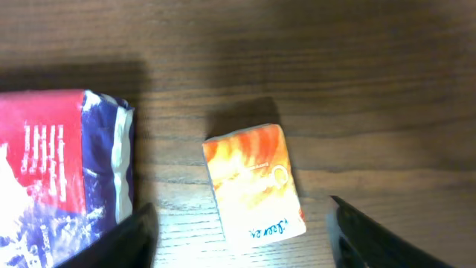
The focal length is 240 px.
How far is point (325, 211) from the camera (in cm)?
17.9
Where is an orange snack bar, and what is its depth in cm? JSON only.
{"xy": [248, 164], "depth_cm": 14.0}
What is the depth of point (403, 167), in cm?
17.8
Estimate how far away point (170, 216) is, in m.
0.18
